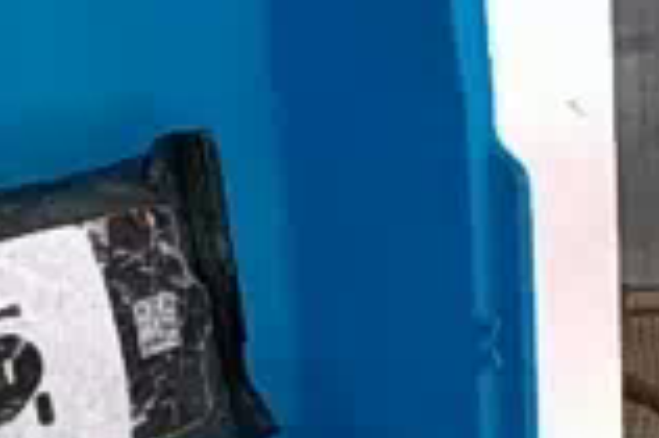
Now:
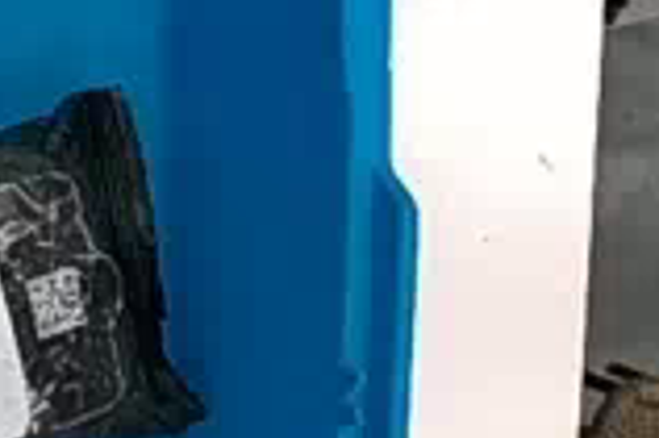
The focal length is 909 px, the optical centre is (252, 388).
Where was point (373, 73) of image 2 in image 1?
[478, 59]
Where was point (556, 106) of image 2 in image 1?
[578, 53]
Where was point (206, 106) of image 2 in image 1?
[315, 99]
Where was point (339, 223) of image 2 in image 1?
[463, 194]
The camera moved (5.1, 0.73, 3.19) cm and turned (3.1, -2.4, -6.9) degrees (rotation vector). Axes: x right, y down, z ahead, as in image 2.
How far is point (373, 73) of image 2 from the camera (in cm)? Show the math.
Same point in image 1: (478, 59)
Lens distortion: small
Without the rotation = (478, 59) rotated by (-3.1, 2.4, 6.9) degrees = (550, 141)
Disparity in x = 550 - 373 = 177 px
Pixels from centre = 550 - 252 = 298 px
Depth = (focal length × move right - pixels from centre × move ahead) / disparity = (909 × 5.1 - 298 × 3.19) / 177 = (4635.9 - 950.62) / 177 = 3685.28 / 177 = 20.8 cm
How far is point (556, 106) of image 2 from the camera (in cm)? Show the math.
Same point in image 1: (578, 53)
Lens distortion: small
Without the rotation = (578, 53) rotated by (-3.1, 2.4, 6.9) degrees = (651, 146)
Disparity in x = 651 - 556 = 95 px
Pixels from centre = 651 - 252 = 399 px
Depth = (focal length × move right - pixels from centre × move ahead) / disparity = (909 × 5.1 - 399 × 3.19) / 95 = (4635.9 - 1272.81) / 95 = 3363.09 / 95 = 35.4 cm
